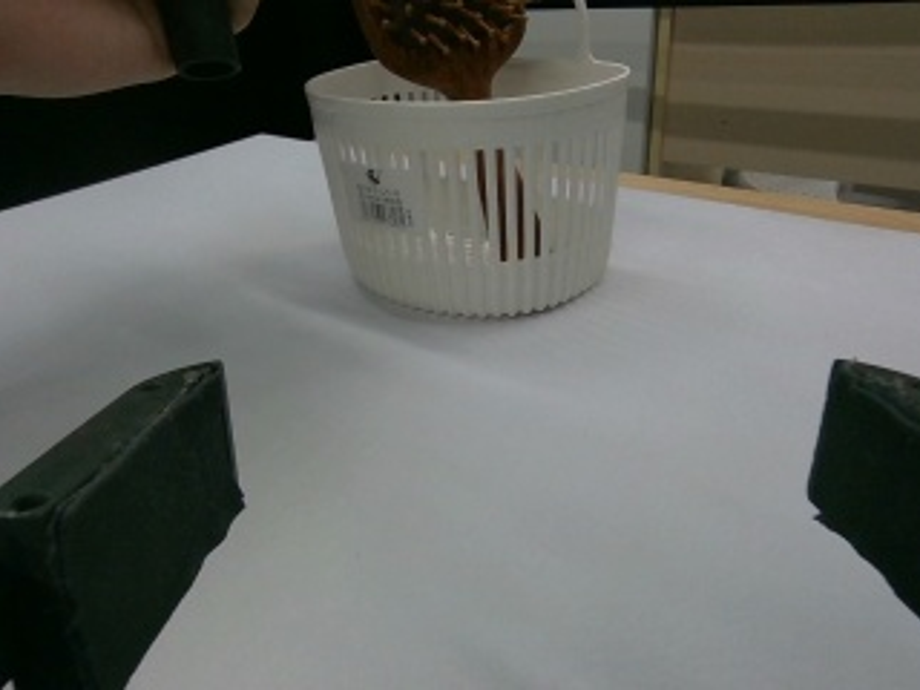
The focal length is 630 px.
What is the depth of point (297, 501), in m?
0.207
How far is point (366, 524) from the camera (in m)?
0.197
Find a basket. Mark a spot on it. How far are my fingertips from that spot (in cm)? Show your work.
Where the fingertips would meet: at (516, 380), depth ~ 11.2 cm
Basket: at (470, 179), depth ~ 26.2 cm
Ahead = object depth - fingertip depth = 26.2 - 11.2 = 15.0 cm
Right of the fingertips ~ -0.8 cm
Down from the fingertips ~ -7.5 cm
Total distance = sqrt(ahead**2 + right**2 + down**2) = sqrt(15.0**2 + (-0.8)**2 + (-7.5)**2) = 16.8 cm
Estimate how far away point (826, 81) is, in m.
1.213
